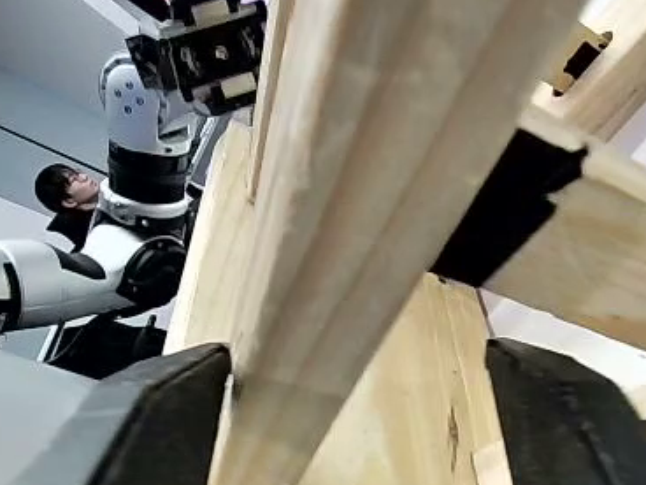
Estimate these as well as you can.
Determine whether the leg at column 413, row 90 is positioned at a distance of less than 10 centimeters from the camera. yes
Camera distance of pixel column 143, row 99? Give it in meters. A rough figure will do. 0.42 meters
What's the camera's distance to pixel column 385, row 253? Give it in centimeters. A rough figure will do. 6 centimeters
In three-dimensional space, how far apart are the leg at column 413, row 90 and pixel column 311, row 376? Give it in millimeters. 45 millimeters
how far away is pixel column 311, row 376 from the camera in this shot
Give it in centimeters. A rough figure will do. 8 centimeters
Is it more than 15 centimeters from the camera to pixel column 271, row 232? no
